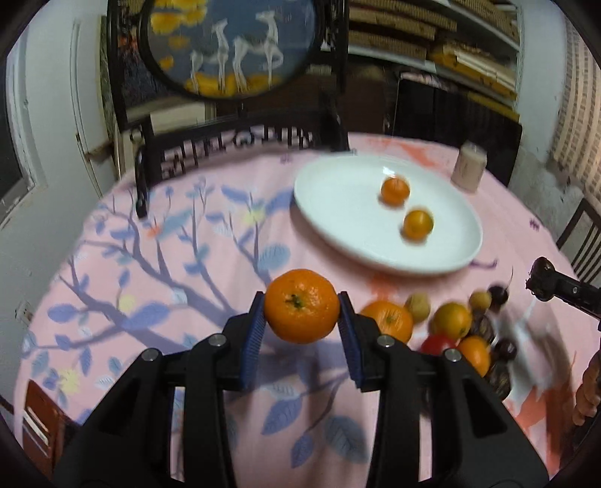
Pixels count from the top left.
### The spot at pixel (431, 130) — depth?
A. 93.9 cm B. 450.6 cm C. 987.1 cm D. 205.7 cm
A

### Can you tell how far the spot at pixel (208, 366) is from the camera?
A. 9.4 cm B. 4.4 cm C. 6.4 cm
C

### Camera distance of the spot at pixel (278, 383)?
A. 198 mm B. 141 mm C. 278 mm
B

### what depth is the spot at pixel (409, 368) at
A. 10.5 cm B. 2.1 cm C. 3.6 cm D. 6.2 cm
D

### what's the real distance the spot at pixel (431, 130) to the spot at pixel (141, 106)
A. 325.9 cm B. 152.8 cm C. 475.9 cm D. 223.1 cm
B

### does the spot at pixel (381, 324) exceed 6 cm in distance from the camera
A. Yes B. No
A

